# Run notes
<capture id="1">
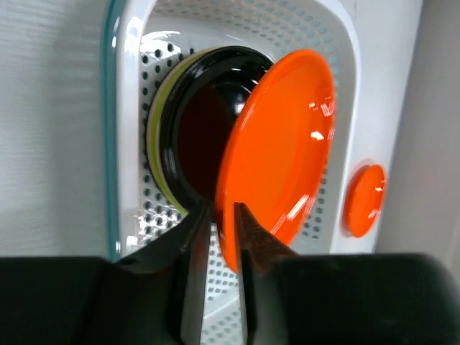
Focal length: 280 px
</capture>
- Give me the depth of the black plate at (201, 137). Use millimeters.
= 219
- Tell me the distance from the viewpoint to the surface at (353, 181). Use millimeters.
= 520
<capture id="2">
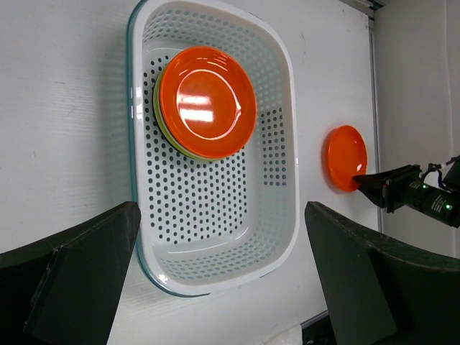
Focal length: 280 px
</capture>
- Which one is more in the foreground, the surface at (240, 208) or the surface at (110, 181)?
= surface at (110, 181)
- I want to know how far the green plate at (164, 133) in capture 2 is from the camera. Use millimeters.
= 364
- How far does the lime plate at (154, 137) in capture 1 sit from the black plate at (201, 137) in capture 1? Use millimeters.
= 36
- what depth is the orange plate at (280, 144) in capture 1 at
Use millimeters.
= 203
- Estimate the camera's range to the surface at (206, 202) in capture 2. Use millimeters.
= 427
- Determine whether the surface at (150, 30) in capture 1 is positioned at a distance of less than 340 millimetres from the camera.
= Yes
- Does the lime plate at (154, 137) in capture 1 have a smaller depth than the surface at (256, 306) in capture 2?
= Yes
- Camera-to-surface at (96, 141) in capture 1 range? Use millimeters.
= 211
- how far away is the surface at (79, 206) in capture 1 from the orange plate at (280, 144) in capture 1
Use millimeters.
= 159
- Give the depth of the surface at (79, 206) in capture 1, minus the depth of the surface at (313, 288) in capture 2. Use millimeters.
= -365
